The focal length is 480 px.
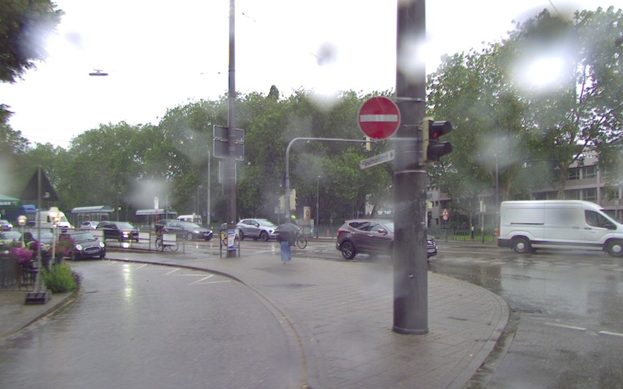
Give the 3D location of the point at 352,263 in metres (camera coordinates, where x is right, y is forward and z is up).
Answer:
(1.44, 17.47, -2.42)

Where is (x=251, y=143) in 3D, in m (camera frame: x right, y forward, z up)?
(-8.81, 70.28, 7.20)

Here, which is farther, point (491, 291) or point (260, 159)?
point (260, 159)

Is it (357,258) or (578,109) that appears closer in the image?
(357,258)

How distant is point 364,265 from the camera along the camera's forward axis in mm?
17087

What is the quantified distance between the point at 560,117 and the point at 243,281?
35.1 metres

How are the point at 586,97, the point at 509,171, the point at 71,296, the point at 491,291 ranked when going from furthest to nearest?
the point at 509,171, the point at 586,97, the point at 71,296, the point at 491,291

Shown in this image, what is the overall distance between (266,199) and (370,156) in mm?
62473

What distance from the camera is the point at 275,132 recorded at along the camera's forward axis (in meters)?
66.7

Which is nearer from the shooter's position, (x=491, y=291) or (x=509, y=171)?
(x=491, y=291)

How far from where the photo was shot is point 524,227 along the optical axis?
23.6 metres

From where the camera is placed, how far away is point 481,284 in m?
11.6

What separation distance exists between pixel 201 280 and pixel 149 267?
599cm

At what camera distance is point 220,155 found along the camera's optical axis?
2244cm

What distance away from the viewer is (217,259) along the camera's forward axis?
20.6 meters

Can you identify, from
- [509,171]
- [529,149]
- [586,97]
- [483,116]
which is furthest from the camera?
[483,116]

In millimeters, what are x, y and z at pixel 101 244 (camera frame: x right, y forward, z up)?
(-11156, 24696, -2540)

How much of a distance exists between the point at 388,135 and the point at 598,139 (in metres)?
44.3

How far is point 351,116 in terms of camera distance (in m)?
6.88

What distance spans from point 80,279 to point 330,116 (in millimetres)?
11497

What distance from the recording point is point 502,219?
24217 millimetres

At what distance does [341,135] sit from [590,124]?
142 feet

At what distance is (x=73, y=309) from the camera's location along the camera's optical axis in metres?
12.2
